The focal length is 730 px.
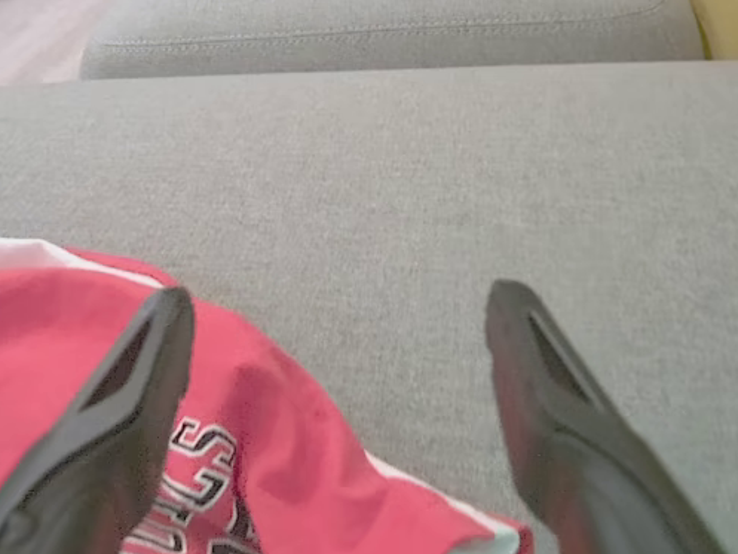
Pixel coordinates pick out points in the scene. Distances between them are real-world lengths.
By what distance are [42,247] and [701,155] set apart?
0.899ft

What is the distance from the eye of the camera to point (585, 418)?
85mm

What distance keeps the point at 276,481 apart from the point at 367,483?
23 millimetres

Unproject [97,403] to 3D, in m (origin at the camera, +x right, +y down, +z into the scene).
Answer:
(-0.033, 0.015, 0.086)

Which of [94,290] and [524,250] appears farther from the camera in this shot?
[524,250]

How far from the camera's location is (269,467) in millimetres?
186

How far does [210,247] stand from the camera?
30.4 centimetres

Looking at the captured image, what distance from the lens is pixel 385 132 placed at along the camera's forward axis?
1.204ft

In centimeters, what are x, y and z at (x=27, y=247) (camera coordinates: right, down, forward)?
(-12.5, -1.1, 26.0)

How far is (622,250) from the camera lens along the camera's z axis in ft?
0.908

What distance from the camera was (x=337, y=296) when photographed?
0.274 m

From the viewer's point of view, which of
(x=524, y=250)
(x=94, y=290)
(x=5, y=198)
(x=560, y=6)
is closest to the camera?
(x=94, y=290)

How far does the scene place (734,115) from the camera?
352 millimetres

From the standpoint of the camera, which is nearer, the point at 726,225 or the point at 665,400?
the point at 665,400

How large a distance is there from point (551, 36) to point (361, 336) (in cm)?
42.0

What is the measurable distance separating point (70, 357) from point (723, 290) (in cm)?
21.6

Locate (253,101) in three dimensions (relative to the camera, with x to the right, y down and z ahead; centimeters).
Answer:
(-6.9, -10.3, 42.3)

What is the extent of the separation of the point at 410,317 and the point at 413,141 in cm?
12.4

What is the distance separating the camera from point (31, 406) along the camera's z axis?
0.671 feet

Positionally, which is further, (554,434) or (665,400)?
(665,400)

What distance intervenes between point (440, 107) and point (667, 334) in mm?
189

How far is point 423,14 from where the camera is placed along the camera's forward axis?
1.977 ft

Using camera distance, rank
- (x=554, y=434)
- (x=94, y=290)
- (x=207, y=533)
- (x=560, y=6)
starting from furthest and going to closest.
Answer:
(x=560, y=6) → (x=94, y=290) → (x=207, y=533) → (x=554, y=434)
